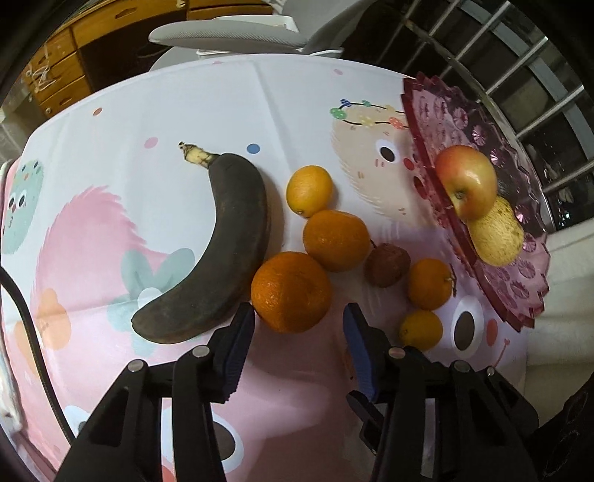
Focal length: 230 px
Is the large orange small enough across to fit a 7.8cm opening?
(A) No
(B) Yes

(B)

Tell me the distance from the viewpoint to the large orange.
(A) 20.7cm
(B) 10.9cm

(B)

Nearer to camera: the cartoon tablecloth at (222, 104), or the blackened banana?
(A) the blackened banana
(B) the cartoon tablecloth

(A)

